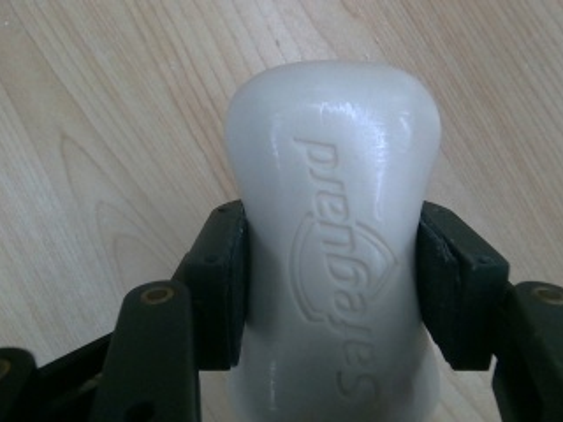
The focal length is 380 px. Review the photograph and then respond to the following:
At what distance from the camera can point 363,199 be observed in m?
0.07

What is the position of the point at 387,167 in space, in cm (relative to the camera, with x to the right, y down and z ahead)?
(2.1, -0.9, 7.5)

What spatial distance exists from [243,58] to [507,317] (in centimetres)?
13.5

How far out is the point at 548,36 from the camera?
155 mm

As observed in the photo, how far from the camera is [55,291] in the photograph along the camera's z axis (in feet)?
0.51

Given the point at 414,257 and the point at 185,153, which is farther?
the point at 185,153

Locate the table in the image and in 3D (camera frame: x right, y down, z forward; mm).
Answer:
(58,132), at (-90, -32, 159)

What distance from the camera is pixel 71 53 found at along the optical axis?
160 mm

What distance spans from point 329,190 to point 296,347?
31mm

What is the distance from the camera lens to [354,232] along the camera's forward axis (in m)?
0.07

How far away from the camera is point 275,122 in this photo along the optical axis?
0.248ft

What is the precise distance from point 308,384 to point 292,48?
132mm

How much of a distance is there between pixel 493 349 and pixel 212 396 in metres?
0.12

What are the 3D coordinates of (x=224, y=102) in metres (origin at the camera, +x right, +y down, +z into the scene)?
(-0.023, -0.044, 0.157)

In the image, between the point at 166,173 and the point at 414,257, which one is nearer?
the point at 414,257

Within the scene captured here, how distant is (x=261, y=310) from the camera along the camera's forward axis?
0.08m

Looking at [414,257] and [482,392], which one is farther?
[482,392]

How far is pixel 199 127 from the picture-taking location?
0.16m
